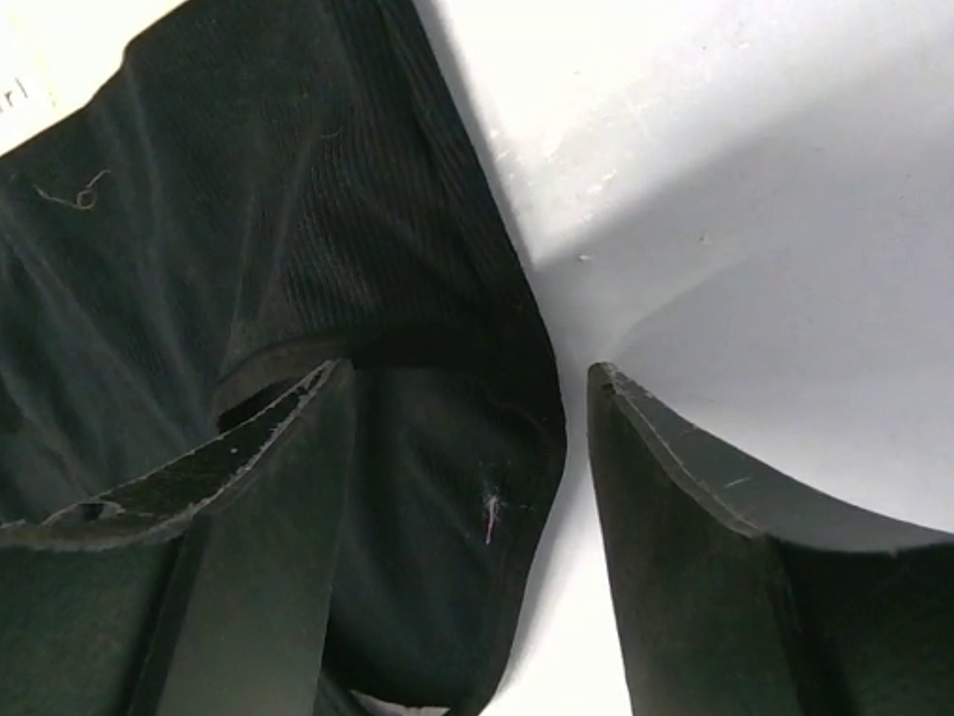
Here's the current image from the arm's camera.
(1) How far is the black fabric near column 265, row 207 beyond where the jaws currently end, along the gripper axis?
Solution: 0.046 m
(2) Tell me the sideways distance I'd have to cover to line up with the black fabric near column 265, row 207.
Solution: left: 0.049 m
